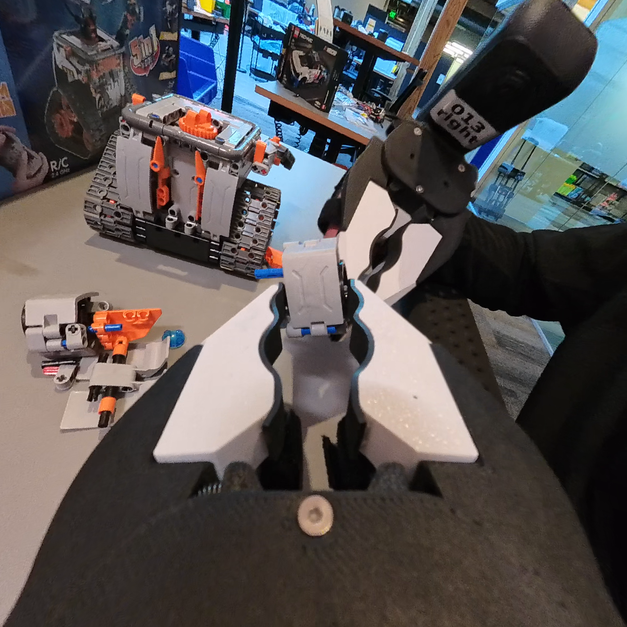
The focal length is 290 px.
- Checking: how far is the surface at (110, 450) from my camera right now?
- 0.064 m
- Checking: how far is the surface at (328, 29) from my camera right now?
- 1.768 m
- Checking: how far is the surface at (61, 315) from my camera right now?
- 0.172 m
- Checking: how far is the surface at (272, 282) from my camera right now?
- 0.311 m
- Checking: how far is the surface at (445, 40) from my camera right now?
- 2.820 m
